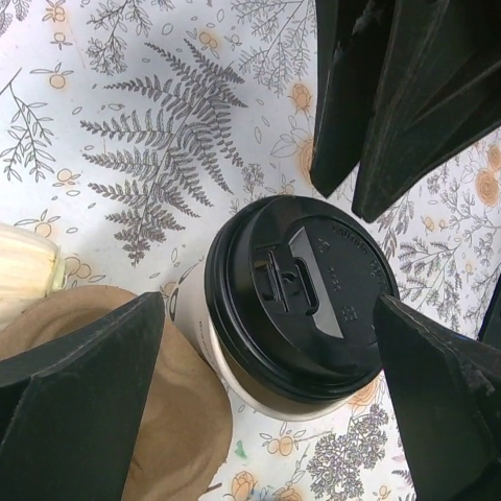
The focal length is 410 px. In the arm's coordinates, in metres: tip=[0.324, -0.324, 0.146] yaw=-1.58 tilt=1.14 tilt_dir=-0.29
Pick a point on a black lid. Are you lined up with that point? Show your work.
Black lid: pixel (297, 276)
Where the gripper would land if lowered straight down: (268, 303)
Offset right in the image ≈ 0.015 m
Offset up in the image ≈ 0.011 m
Image right, in the arm's axes = (cos(yaw), sin(yaw)) = (cos(-1.58), sin(-1.58)) = (-0.009, -1.000)
Image up, in the arm's axes = (-sin(yaw), cos(yaw)) = (1.000, -0.009)
Move = offset right × image right + offset up × image up = 0.015 × (-0.009, -1.000) + 0.011 × (1.000, -0.009) = (0.011, -0.015) m
New position = tip + move = (0.324, -0.324) + (0.011, -0.015) = (0.335, -0.339) m
Distance to move = √(0.011² + (-0.015)²) = 0.019 m
Lined up (within 0.02 m)? 0.019 < 0.02, so yes
